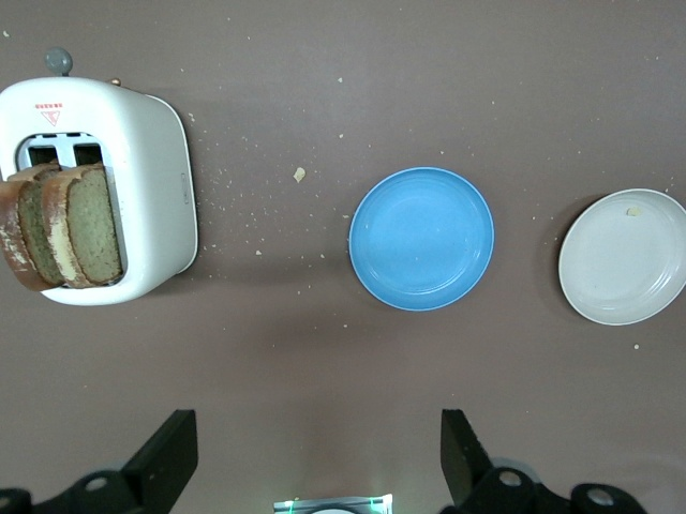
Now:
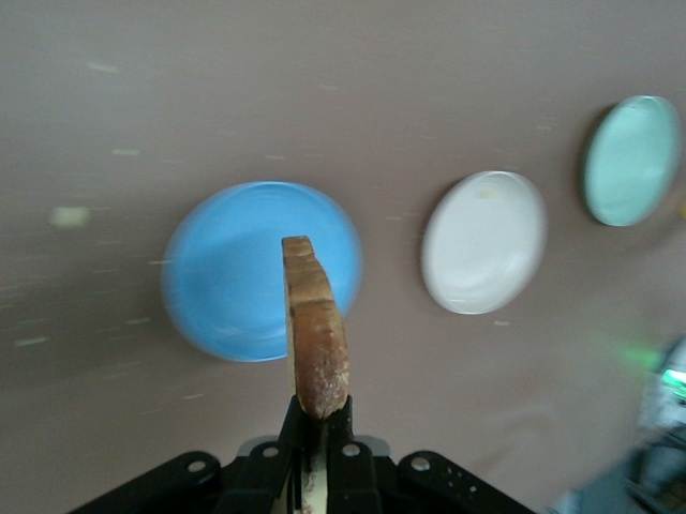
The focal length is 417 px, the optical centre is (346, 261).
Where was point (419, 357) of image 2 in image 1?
[542, 352]
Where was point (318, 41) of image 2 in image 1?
[494, 69]
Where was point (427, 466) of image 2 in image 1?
on the gripper
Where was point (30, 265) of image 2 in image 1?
[273, 202]
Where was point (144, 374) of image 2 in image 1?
[320, 296]
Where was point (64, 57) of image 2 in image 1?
[323, 74]
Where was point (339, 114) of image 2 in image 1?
[501, 125]
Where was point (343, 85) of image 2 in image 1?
[509, 103]
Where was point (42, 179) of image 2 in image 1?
[293, 148]
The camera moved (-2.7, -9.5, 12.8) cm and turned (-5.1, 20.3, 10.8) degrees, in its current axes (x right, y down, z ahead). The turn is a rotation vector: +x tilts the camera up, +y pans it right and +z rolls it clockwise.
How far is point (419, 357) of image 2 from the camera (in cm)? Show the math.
Match in image 1: (542, 352)
Lens distortion: small
With the camera's turn undone = (542, 352) rotated by (5.1, -20.3, -10.8) degrees = (389, 286)
Parallax in y = 286 - 357 = -71 px
Pixels from centre = 286 - 261 = 25 px
Depth = (focal length * move down - pixels from centre * move ahead) / parallax = (417 * (-9.5) - 25 * 12.8) / (-71) = (-3961.5 - 320) / (-71) = -4281.5 / (-71) = 60.3 cm
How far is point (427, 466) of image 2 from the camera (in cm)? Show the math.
Match in image 1: it moves with the camera, so can't triangulate
Depth by eye: about 10.6 cm
